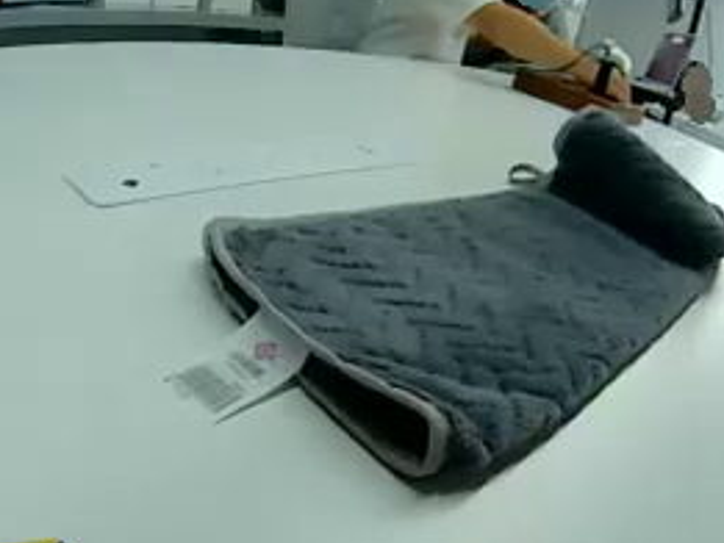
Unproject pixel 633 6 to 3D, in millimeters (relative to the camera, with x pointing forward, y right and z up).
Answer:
(5366, 2856, 2882)

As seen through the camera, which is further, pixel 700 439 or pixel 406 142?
pixel 406 142

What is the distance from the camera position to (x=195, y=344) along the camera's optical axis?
21.6 centimetres

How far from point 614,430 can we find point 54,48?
874 mm

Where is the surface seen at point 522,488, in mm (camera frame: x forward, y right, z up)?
(180, 53, -72)

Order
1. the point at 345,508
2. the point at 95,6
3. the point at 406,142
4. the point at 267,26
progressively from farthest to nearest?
the point at 267,26, the point at 95,6, the point at 406,142, the point at 345,508

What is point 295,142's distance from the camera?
0.48 metres

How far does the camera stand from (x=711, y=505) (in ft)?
0.60

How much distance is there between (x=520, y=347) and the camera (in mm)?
238

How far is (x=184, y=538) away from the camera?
0.454 feet

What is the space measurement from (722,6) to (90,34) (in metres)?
5.89

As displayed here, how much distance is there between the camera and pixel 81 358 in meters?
0.19

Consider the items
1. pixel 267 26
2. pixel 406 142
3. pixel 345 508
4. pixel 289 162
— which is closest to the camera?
pixel 345 508

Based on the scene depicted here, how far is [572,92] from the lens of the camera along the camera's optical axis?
1.28 m

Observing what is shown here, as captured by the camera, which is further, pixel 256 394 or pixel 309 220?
pixel 309 220

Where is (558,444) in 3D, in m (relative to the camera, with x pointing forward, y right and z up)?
(0.204, 0.073, -0.065)

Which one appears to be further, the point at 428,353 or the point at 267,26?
the point at 267,26

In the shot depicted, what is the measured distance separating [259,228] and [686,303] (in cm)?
26.5

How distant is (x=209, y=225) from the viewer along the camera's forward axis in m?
0.26

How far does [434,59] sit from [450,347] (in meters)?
1.42

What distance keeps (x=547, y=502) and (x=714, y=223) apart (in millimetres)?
328

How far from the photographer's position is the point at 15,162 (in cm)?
34.1

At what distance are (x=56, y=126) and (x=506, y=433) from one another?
41.4 centimetres
